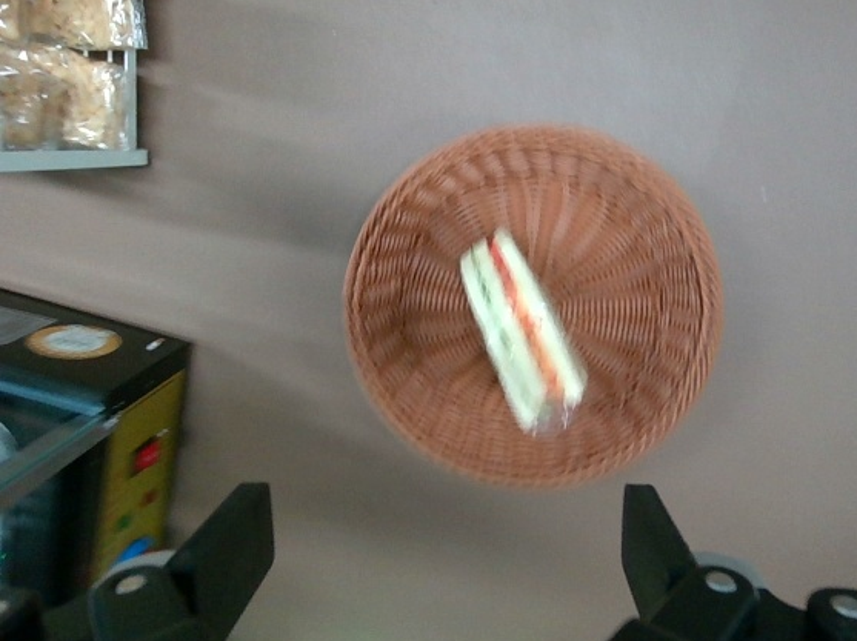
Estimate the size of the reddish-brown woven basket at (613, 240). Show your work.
Real size ≈ 28.7 cm
Edge pixels: (346, 306), (720, 306)
Size in pixels = 720 − 346 = 374 px
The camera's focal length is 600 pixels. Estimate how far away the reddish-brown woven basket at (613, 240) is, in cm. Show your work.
Depth = focal length × real size ÷ size in pixels = 600 × 28.7 ÷ 374 = 46.0 cm
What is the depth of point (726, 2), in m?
0.446
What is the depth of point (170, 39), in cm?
46.8
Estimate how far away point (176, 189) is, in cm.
50.0
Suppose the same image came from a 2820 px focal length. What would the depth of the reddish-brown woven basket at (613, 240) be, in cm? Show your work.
Depth = focal length × real size ÷ size in pixels = 2820 × 28.7 ÷ 374 = 216.4 cm
